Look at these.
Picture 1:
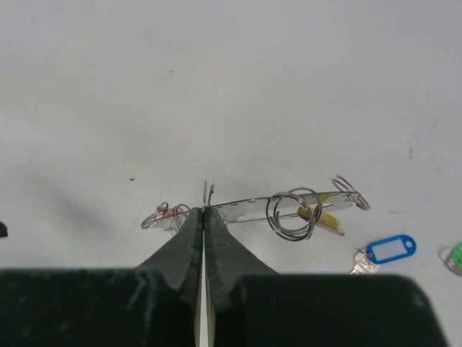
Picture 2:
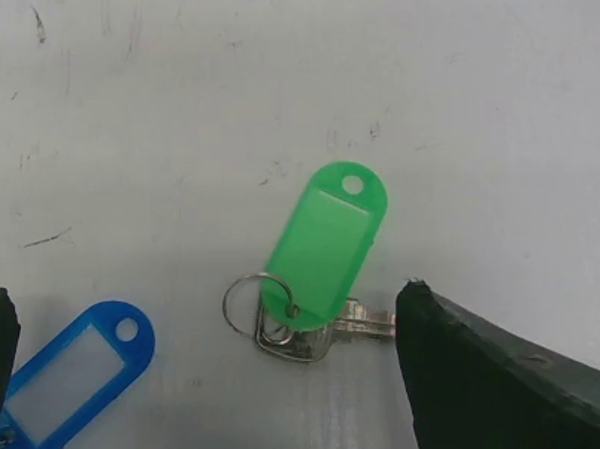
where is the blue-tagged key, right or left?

left

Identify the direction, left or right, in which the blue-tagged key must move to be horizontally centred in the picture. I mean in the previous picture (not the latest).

left

